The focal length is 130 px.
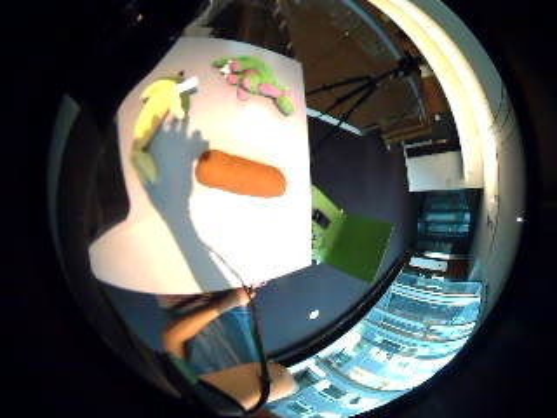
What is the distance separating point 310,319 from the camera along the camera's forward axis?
1495 millimetres

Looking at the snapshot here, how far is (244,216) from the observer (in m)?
0.32

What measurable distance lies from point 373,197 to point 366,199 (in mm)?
272

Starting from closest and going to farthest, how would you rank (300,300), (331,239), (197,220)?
(197,220) < (331,239) < (300,300)

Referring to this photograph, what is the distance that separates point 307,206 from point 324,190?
1.14m

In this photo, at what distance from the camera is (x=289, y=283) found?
1358 millimetres

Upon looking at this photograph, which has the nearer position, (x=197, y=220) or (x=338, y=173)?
(x=197, y=220)

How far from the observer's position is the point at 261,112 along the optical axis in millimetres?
340

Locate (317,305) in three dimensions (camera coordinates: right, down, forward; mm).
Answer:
(505, 1520, 1546)

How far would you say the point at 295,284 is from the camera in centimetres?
138.8

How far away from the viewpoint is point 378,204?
83.63 inches

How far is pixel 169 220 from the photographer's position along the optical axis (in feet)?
0.75

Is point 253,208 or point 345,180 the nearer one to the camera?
point 253,208

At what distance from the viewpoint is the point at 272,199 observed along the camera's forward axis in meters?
0.36

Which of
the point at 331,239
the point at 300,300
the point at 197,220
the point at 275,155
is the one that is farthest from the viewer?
the point at 300,300

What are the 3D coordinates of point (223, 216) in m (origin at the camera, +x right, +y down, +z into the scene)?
(-0.140, 0.037, 0.294)

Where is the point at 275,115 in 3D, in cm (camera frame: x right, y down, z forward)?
(-2.2, -26.4, 36.2)

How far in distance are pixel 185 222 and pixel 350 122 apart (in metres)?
2.12

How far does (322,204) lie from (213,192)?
0.69 metres

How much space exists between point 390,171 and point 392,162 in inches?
14.16

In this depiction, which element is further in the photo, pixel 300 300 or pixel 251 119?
pixel 300 300

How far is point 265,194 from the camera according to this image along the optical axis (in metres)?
0.31

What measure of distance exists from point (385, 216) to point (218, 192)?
120.62 inches
